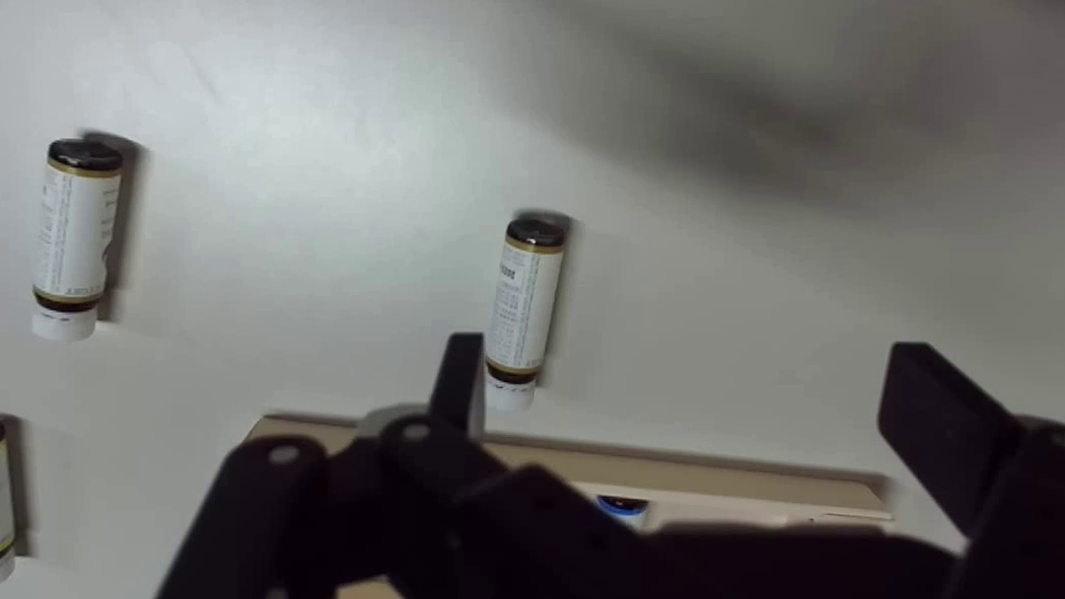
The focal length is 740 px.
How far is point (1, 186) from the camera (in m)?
0.291
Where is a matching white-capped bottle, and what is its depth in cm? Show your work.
Location: (77, 236)
Edges: (62, 339), (87, 139)
Apparent size = sqrt((87 - 62)^2 + (339 - 139)^2) = 202 px
True size ≈ 8.0 cm
Distance from the camera = focal length * true size / apparent size = 740 * 8.0 / 202 = 29.3 cm
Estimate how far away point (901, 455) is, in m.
0.152
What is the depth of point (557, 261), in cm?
29.1
